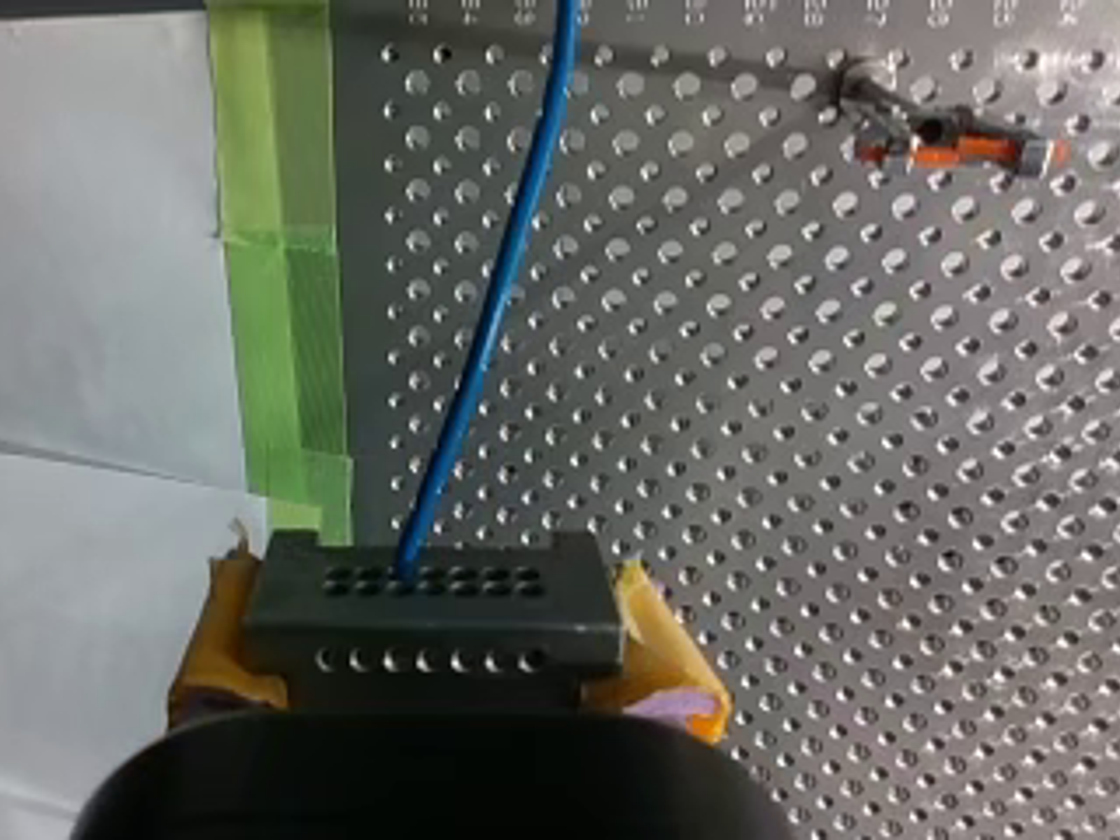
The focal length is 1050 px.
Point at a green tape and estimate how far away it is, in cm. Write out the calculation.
Location: (295, 306)
Opposite edges: (228, 273), (336, 268)
Size in the image = √((336 − 228)² + (273 − 268)²) = 108 px
Physical size ≈ 4.8 cm
Depth = focal length × physical size ÷ size in the image = 1050 × 4.8 ÷ 108 = 46.7 cm
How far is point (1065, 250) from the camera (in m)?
0.37
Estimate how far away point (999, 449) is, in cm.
41.0
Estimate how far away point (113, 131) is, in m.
0.44
